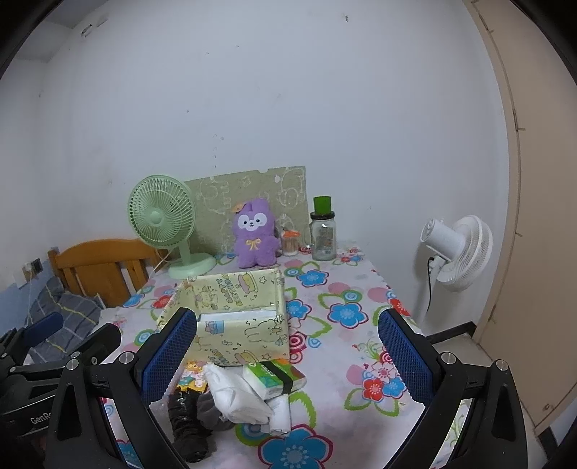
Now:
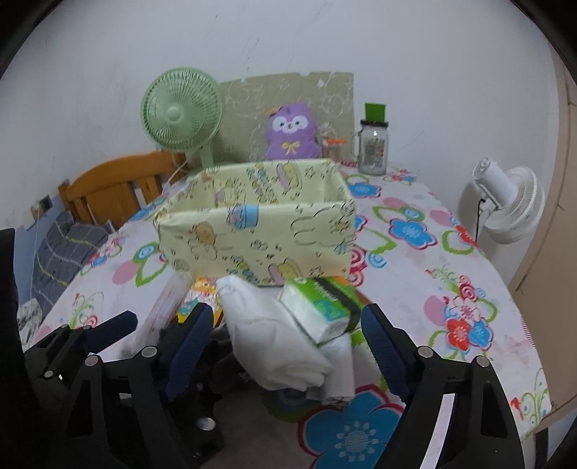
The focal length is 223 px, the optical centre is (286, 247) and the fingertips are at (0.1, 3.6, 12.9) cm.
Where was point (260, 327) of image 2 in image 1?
[227, 392]
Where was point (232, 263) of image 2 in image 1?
[211, 352]
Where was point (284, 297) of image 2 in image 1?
[243, 374]
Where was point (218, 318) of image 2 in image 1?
[205, 387]
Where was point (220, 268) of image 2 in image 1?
[203, 355]
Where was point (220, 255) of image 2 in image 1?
[203, 348]
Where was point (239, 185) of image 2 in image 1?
[212, 290]
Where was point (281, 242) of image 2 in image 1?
[240, 341]
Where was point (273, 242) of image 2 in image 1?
[235, 341]
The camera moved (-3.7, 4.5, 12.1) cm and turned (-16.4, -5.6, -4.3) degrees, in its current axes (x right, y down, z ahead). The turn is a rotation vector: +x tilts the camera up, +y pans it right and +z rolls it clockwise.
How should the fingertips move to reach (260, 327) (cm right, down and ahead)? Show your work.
In image 1: (227, 392)
Lens distortion: too large to triangulate
Estimated depth ~ 11.2 cm
Right of the camera ~ -1.4 cm
Down from the camera ~ 4.2 cm
Offset = (right, down, depth) - fingertips = (-1.4, 4.2, 11.2) - (0.1, 3.6, 12.9) = (-1.5, 0.6, -1.7) cm
Would the fingertips close on that exact spot? yes
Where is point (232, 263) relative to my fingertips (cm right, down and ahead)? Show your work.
In image 1: (211, 352)
Lens distortion: too large to triangulate
Estimated depth ~ 21.9 cm
Right of the camera ~ -5.5 cm
Down from the camera ~ 1.6 cm
Offset = (right, down, depth) - fingertips = (-5.5, 1.6, 21.9) - (0.1, 3.6, 12.9) = (-5.6, -2.0, 9.0) cm
Would the fingertips close on that exact spot? no
